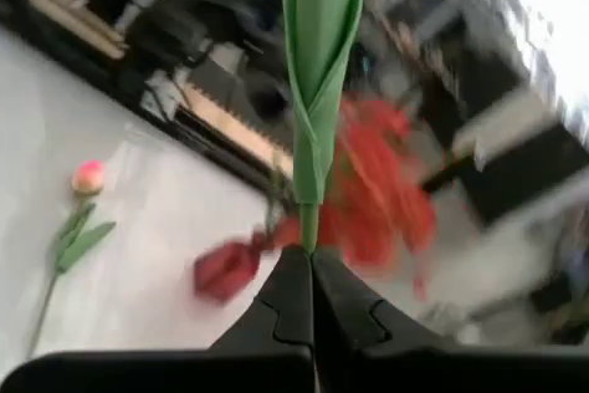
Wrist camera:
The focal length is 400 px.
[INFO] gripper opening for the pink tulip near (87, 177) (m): 0.034
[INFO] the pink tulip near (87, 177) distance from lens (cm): 45.7
